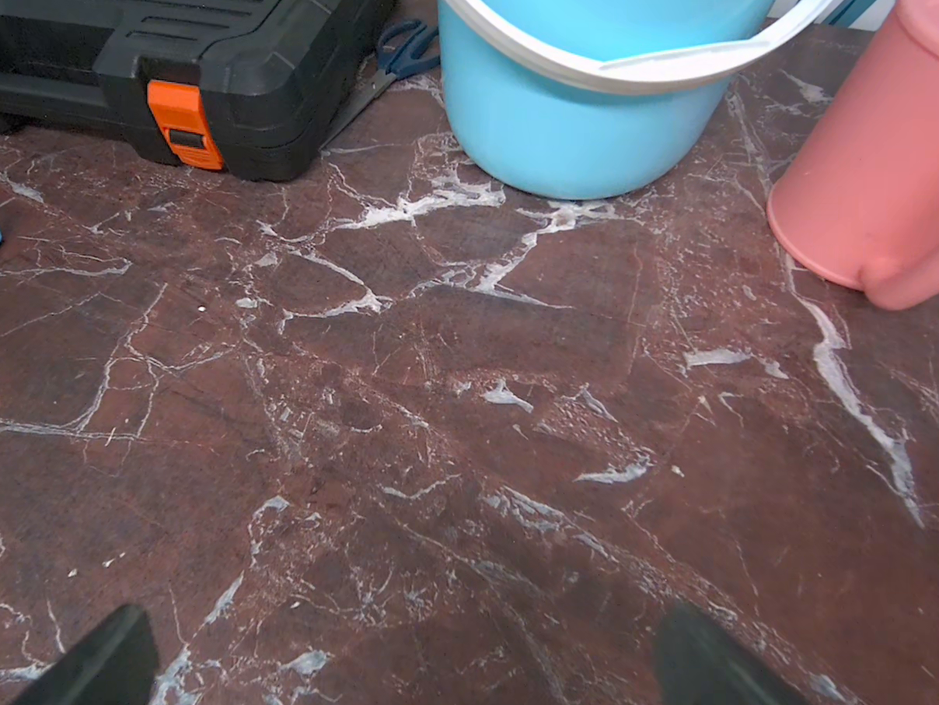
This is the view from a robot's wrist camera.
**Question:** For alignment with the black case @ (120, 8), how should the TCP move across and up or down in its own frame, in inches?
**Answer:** left: 7.4 inches / up: 4.4 inches

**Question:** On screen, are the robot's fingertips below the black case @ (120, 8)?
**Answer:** yes

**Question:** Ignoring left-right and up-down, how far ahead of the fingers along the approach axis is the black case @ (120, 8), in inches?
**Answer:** 13.0 inches

